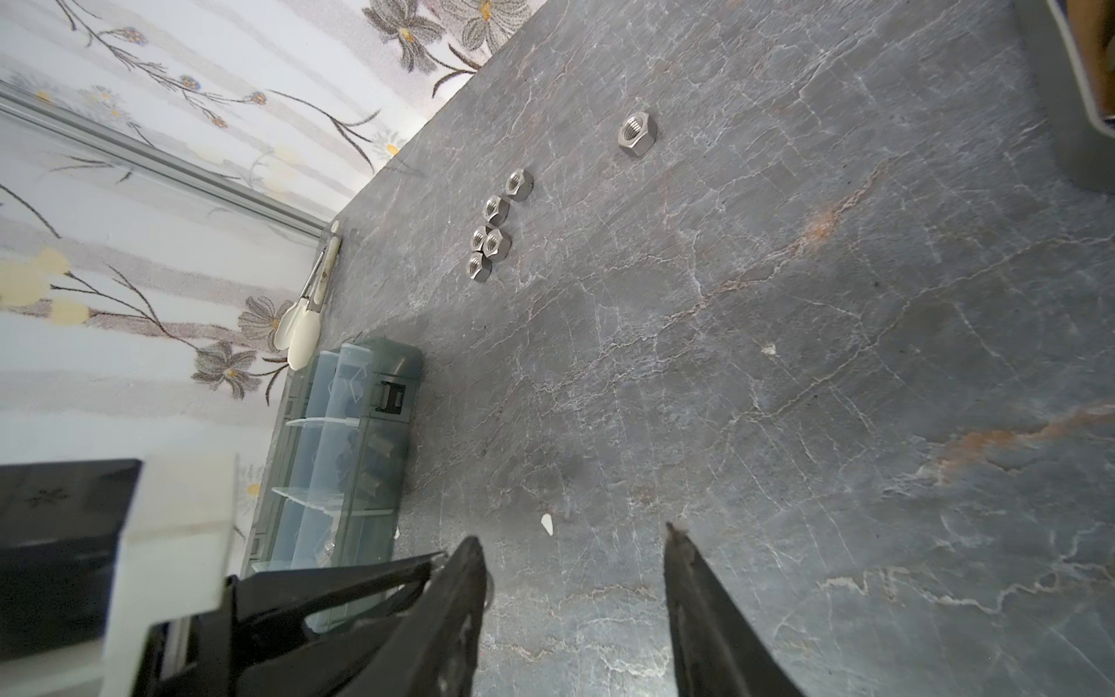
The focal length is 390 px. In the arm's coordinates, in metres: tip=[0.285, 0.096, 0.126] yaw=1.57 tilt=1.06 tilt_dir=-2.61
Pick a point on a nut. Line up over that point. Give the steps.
Nut: at (640, 129)
Going straight down, the gripper lands at: (743, 533)
Error right in the picture ≈ -0.025 m
Error up in the picture ≈ 0.232 m
Picture right, in the arm's axes = (cos(yaw), sin(yaw)) = (cos(1.57), sin(1.57)) = (0.001, 1.000)
Picture up, in the arm's axes = (-sin(yaw), cos(yaw)) = (-1.000, 0.001)
Move = error right * picture right + error up * picture up = -0.025 * (0.001, 1.000) + 0.232 * (-1.000, 0.001) = (-0.232, -0.025) m
Target = tip + move = (0.285, 0.096) + (-0.232, -0.025) = (0.053, 0.071) m
Length of the move = sqrt((-0.232)^2 + (-0.025)^2) = 0.233 m
Lined up before moving (within 0.02 m)? 0.233 >= 0.02, so no
